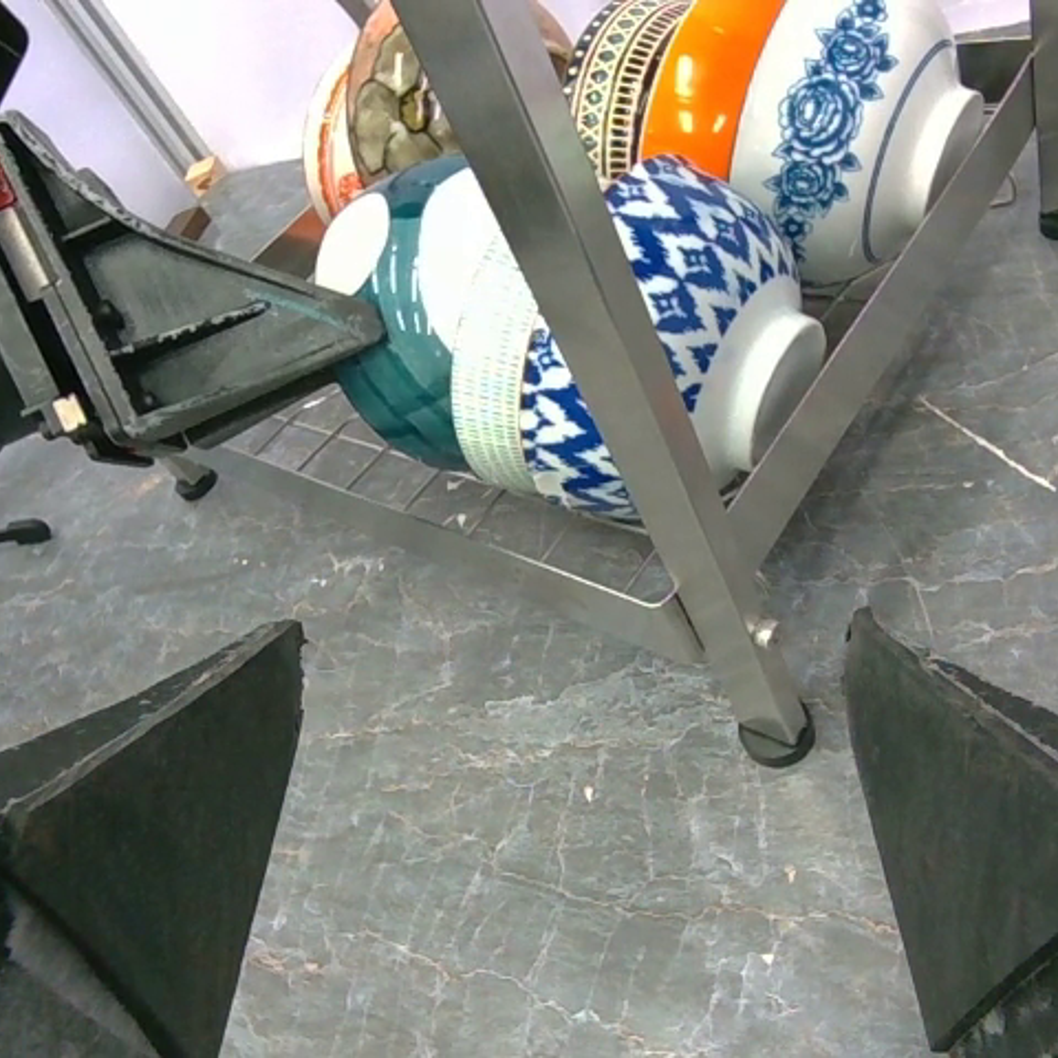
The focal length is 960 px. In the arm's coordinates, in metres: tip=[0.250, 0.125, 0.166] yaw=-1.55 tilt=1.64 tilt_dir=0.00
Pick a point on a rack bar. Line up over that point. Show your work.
Rack bar: pixel (602, 336)
Going straight down, the gripper lands at: (799, 967)
Offset right in the picture: about 0.007 m (measured in the arm's xy plane; from this camera angle, the point appears left of the landing spot)
Offset up in the picture: about 0.071 m
Picture right, in the arm's axes = (cos(yaw), sin(yaw)) = (cos(-1.55), sin(-1.55)) = (0.021, -1.000)
Picture up, in the arm's axes = (-sin(yaw), cos(yaw)) = (1.000, 0.021)
Move = offset right * picture right + offset up * picture up = 0.007 * (0.021, -1.000) + 0.071 * (1.000, 0.021) = (0.071, -0.006) m
Target = tip + move = (0.250, 0.125) + (0.071, -0.006) = (0.321, 0.119) m
Distance to move = sqrt(0.071^2 + (-0.006)^2) = 0.071 m
Lined up already (within 0.02 m)? 0.071 >= 0.02, so no
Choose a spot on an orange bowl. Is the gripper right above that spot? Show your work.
Orange bowl: pixel (706, 71)
Going straight down, the gripper lands at: (799, 967)
Offset right in the picture: about 0.038 m (measured in the arm's xy plane; from this camera angle, the point appears left of the landing spot)
Offset up in the picture: about 0.230 m
Picture right, in the arm's axes = (cos(yaw), sin(yaw)) = (cos(-1.55), sin(-1.55)) = (0.021, -1.000)
Picture up, in the arm's axes = (-sin(yaw), cos(yaw)) = (1.000, 0.021)
Move = offset right * picture right + offset up * picture up = 0.038 * (0.021, -1.000) + 0.230 * (1.000, 0.021) = (0.231, -0.033) m
Target = tip + move = (0.250, 0.125) + (0.231, -0.033) = (0.481, 0.092) m
Distance to move = sqrt(0.231^2 + (-0.033)^2) = 0.233 m
Lined up (within 0.02 m)? 0.233 >= 0.02, so no
